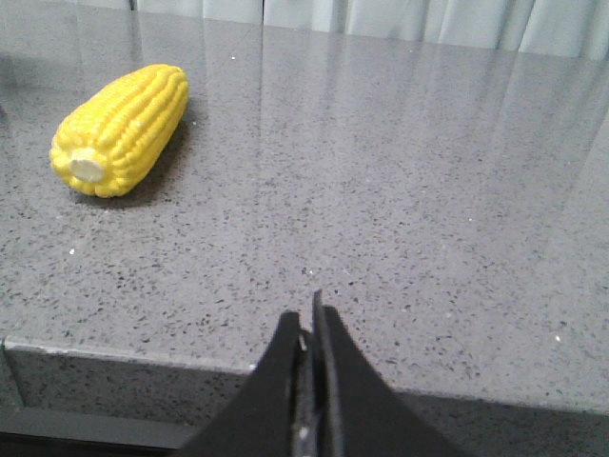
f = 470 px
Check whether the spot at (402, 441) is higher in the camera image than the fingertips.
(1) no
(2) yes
(1)
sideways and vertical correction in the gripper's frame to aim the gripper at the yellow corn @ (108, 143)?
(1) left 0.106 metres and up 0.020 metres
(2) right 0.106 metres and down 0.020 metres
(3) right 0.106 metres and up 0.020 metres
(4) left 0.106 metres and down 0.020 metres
(1)
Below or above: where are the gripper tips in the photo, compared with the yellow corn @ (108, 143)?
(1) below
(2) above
(1)
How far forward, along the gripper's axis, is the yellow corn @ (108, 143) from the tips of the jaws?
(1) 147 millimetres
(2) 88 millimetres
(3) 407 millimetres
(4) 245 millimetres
(1)
